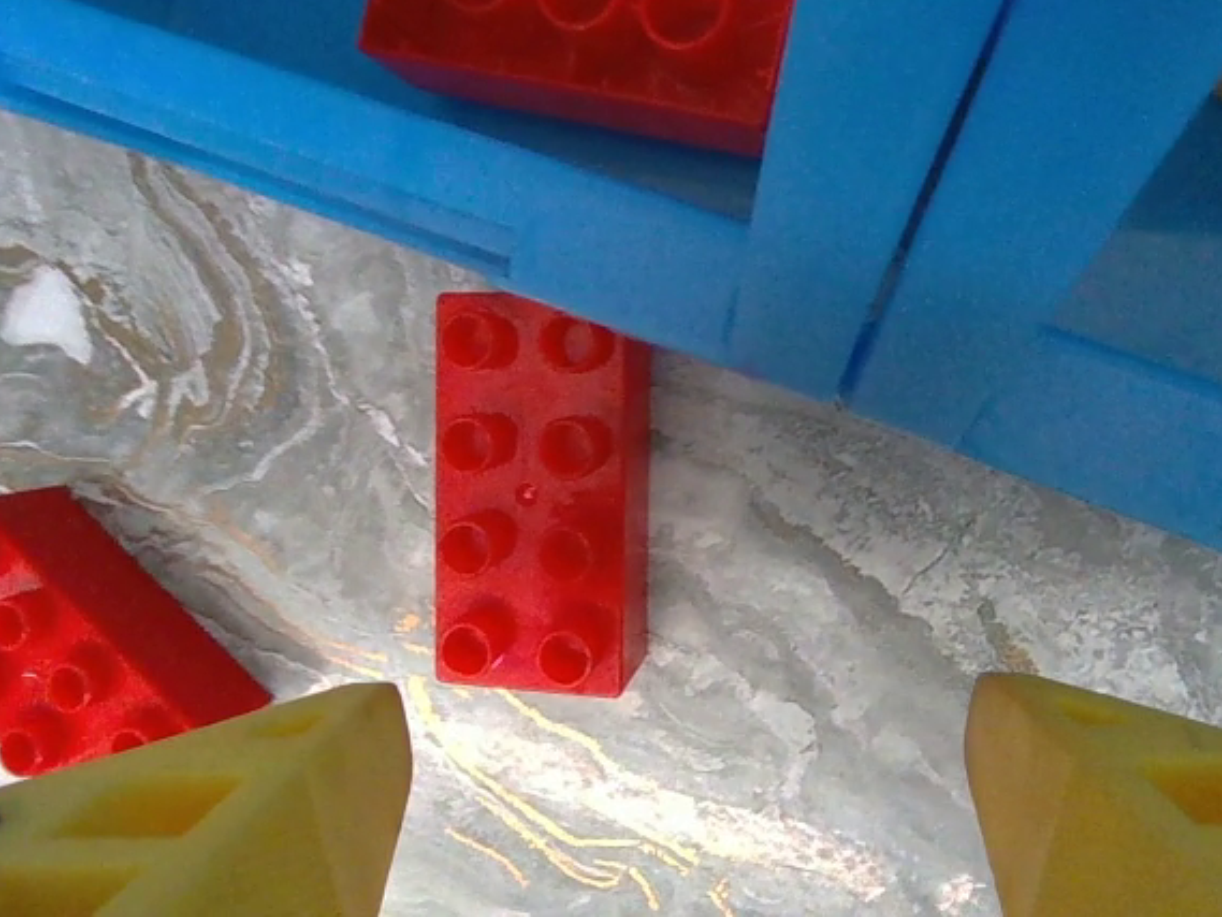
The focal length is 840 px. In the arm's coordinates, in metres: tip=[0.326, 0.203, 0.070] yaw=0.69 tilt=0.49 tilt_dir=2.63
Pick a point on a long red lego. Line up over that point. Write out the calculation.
Long red lego: pixel (540, 389)
Spot straight below the gripper: (744, 608)
Gap right in the picture ~ -0.029 m
Gap up in the picture ~ 0.038 m
Picture right, in the arm's axes = (cos(yaw), sin(yaw)) = (cos(0.69), sin(0.69)) = (0.771, 0.637)
Picture up, in the arm's axes = (-sin(yaw), cos(yaw)) = (-0.637, 0.771)
Move = gap right * picture right + gap up * picture up = -0.029 * (0.771, 0.637) + 0.038 * (-0.637, 0.771) = (-0.047, 0.011) m
Goal = tip + move = (0.326, 0.203) + (-0.047, 0.011) = (0.279, 0.214) m
Distance to move = sqrt((-0.047)**2 + 0.011**2) = 0.048 m
Lined up already (within 0.02 m)? 0.048 >= 0.02, so no
